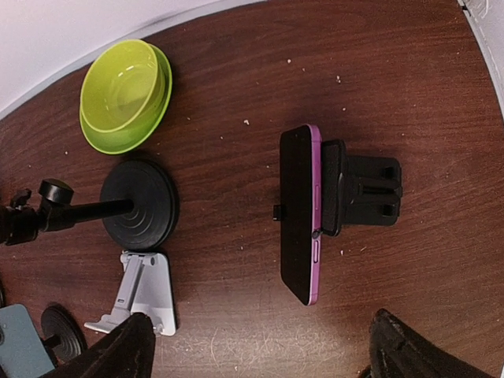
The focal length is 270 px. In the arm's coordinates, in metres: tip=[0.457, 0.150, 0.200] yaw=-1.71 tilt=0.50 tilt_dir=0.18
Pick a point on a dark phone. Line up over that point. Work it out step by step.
Dark phone: pixel (300, 143)
Where the gripper would land: (287, 256)
Error right in the picture ≈ 0.014 m
Error up in the picture ≈ 0.095 m
Picture right, in the arm's axes = (cos(yaw), sin(yaw)) = (cos(-1.71), sin(-1.71)) = (-0.139, -0.990)
Picture up, in the arm's axes = (-sin(yaw), cos(yaw)) = (0.990, -0.139)
Move = error right × picture right + error up × picture up = 0.014 × (-0.139, -0.990) + 0.095 × (0.990, -0.139) = (0.092, -0.027) m
New position = tip + move = (0.457, 0.150) + (0.092, -0.027) = (0.549, 0.123) m
Length of the move = √(0.092² + (-0.027)²) = 0.096 m
Lined up to begin with (within 0.02 m)? 0.096 ≥ 0.02, so no
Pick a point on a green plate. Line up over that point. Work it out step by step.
Green plate: pixel (111, 143)
Where the gripper would land: (287, 256)
Error right in the picture ≈ -0.214 m
Error up in the picture ≈ 0.125 m
Picture right, in the arm's axes = (cos(yaw), sin(yaw)) = (cos(-1.71), sin(-1.71)) = (-0.139, -0.990)
Picture up, in the arm's axes = (-sin(yaw), cos(yaw)) = (0.990, -0.139)
Move = error right × picture right + error up × picture up = -0.214 × (-0.139, -0.990) + 0.125 × (0.990, -0.139) = (0.153, 0.194) m
New position = tip + move = (0.457, 0.150) + (0.153, 0.194) = (0.610, 0.344) m
Length of the move = √(0.153² + 0.194²) = 0.247 m
Lined up to begin with (within 0.02 m)? 0.247 ≥ 0.02, so no
